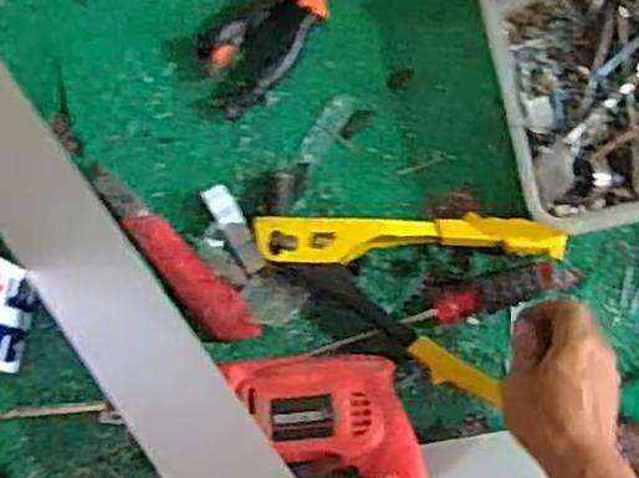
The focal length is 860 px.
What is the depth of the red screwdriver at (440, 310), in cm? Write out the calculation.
Opposite edges: (291, 281), (578, 272)
Physical span across the line of sight ≈ 22.9 cm
Span in the image = √((578 - 291)² + (281 - 272)²) = 287 px
Depth = focal length · physical span / span in the image = 860 · 22.9 / 287 = 68.6 cm
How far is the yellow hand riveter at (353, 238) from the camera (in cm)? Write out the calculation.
Opposite edges: (251, 227), (566, 244)
Physical span across the line of sight ≈ 25.0 cm
Span in the image = √((566 - 251)² + (244 - 227)²) = 315 px
Depth = focal length · physical span / span in the image = 860 · 25.0 / 315 = 68.3 cm
